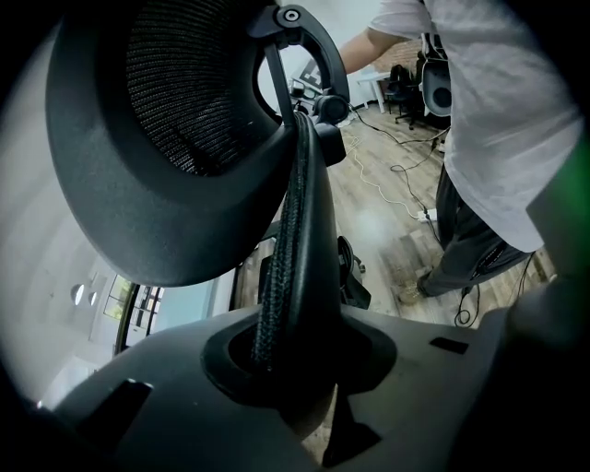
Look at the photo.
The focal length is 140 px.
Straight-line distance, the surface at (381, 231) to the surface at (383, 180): 0.8 m.
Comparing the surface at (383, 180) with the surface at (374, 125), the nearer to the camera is the surface at (383, 180).
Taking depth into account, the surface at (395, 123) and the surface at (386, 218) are 2.5 m apart.
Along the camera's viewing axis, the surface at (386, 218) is 1.2 m out.
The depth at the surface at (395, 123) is 2.0 m.
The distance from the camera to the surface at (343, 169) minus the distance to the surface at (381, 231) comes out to 0.8 m.
